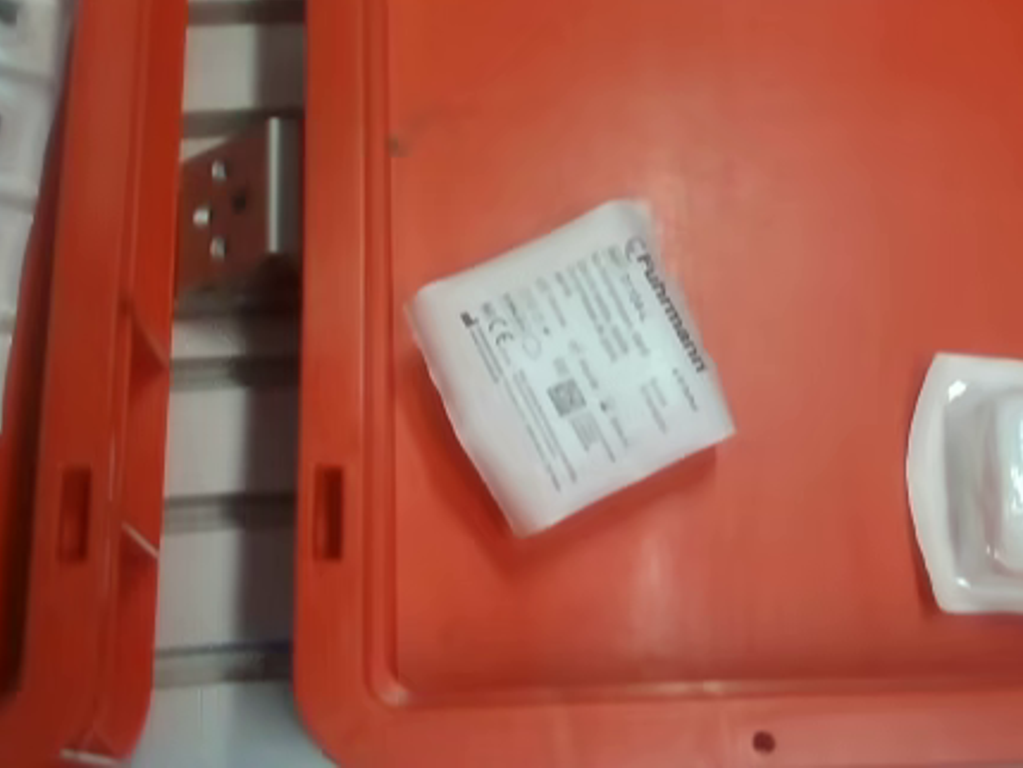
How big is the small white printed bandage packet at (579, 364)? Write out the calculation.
Actual size ≈ 7.1 cm
Opposite edges: (451, 423), (688, 315)
Size in the image = √((688 - 451)² + (423 - 315)²) = 260 px
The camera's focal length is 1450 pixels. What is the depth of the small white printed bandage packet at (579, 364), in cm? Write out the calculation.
Distance = focal length · actual size / size in the image = 1450 · 7.1 / 260 = 39.6 cm
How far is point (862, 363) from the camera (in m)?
0.420
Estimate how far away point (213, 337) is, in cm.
41.9
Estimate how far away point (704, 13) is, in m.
0.464
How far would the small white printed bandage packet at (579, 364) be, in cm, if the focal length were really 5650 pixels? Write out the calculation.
Distance = focal length · actual size / size in the image = 5650 · 7.1 / 260 = 154.3 cm
